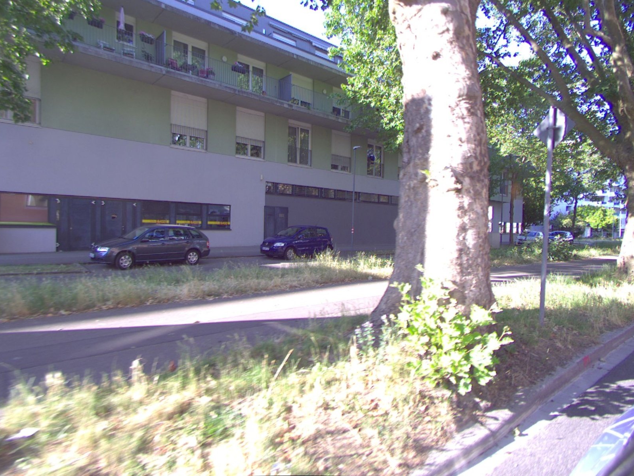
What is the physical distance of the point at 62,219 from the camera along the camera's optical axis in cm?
1667

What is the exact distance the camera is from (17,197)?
15634 millimetres

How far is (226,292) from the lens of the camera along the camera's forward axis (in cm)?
719

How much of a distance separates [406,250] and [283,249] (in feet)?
43.8

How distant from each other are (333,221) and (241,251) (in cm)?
988

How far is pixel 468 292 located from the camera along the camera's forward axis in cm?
764

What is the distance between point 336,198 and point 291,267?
17.1 m

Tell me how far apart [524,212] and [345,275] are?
46542 millimetres

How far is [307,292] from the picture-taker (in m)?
7.56

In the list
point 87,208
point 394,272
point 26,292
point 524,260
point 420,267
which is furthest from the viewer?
point 87,208

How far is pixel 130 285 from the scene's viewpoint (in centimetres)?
665

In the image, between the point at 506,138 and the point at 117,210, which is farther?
the point at 506,138

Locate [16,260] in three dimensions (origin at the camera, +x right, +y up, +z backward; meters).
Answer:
(-9.99, -0.73, -12.70)

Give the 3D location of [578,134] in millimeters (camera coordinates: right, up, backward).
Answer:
(18610, 7101, -28743)

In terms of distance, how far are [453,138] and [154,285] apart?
6.12 m

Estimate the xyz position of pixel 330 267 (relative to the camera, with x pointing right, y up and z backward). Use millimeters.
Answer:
(318, -690, -9457)

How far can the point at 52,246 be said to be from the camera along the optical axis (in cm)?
1641

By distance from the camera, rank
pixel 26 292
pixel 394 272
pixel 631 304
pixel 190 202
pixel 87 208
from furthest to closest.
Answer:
pixel 190 202, pixel 87 208, pixel 631 304, pixel 26 292, pixel 394 272

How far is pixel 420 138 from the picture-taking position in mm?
3998

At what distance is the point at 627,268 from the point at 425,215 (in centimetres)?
957

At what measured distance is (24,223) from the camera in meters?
15.8

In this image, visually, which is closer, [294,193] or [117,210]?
[117,210]

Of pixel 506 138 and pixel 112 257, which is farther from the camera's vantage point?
pixel 506 138
